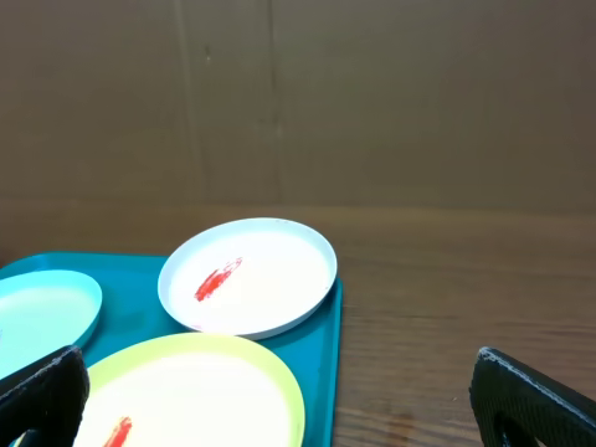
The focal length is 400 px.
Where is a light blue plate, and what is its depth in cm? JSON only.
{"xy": [27, 314], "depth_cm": 42.0}
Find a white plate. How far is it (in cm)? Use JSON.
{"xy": [248, 275], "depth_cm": 44.3}
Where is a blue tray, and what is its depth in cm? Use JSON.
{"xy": [135, 322], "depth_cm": 40.2}
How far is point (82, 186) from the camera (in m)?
0.75
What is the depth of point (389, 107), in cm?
56.8
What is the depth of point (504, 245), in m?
0.49
